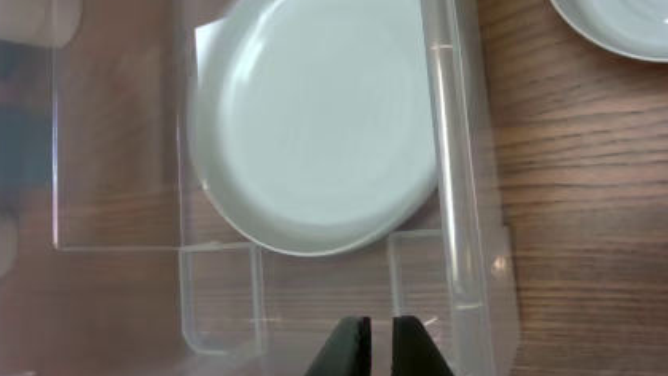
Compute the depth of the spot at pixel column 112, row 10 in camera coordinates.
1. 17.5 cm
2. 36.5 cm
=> 2
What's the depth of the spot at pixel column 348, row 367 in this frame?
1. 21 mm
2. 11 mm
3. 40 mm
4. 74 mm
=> 4
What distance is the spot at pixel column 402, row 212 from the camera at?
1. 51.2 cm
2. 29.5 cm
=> 2
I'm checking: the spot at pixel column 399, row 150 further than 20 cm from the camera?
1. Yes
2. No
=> 1
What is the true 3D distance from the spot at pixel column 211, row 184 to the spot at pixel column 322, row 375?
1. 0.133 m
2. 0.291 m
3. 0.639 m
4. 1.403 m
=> 2
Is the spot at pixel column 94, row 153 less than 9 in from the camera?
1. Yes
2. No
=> 2
